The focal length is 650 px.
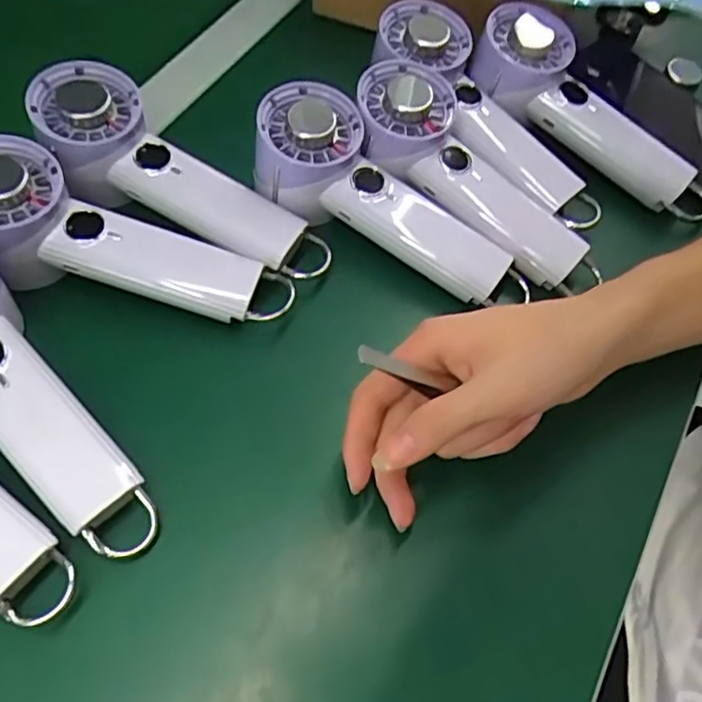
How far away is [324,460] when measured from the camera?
0.375 meters

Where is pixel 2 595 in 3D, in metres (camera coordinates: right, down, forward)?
(-0.155, 0.109, 0.290)

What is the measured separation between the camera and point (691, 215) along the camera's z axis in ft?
1.486

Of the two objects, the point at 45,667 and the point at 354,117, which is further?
the point at 354,117

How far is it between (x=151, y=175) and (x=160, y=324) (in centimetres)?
9.1

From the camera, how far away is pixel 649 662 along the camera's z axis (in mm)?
410

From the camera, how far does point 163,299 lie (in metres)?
0.382

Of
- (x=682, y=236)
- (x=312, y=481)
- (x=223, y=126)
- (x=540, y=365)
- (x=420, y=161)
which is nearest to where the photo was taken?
(x=540, y=365)

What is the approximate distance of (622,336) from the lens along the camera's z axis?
0.314 m

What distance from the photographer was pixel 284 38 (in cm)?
58.8

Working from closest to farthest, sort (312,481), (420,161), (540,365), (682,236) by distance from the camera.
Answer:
(540,365), (312,481), (420,161), (682,236)

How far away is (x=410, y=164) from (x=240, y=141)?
25.3 cm

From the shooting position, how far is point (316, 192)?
0.406 meters

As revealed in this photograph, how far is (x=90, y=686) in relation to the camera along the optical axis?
1.023 ft

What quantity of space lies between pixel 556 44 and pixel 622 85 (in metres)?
0.189

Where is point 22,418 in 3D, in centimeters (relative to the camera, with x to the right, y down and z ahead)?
(-16.1, 3.3, 32.3)

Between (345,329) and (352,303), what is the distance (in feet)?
0.065

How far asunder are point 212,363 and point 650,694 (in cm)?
34.4

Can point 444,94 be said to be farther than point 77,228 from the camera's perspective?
Yes

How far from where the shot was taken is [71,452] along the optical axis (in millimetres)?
324

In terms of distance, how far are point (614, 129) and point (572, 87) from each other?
4.3cm

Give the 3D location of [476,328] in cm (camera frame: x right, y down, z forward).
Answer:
(5.9, -1.0, 30.7)
